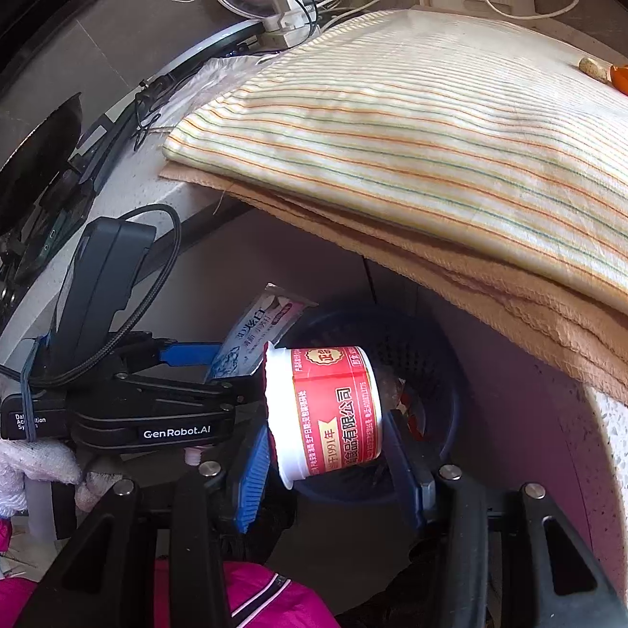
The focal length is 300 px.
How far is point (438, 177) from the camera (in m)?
0.111
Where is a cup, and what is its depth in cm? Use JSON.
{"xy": [329, 411], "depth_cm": 11.1}
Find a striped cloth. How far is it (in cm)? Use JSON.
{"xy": [421, 145], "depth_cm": 11.7}
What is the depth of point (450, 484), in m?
0.068
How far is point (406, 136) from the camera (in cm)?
12.1
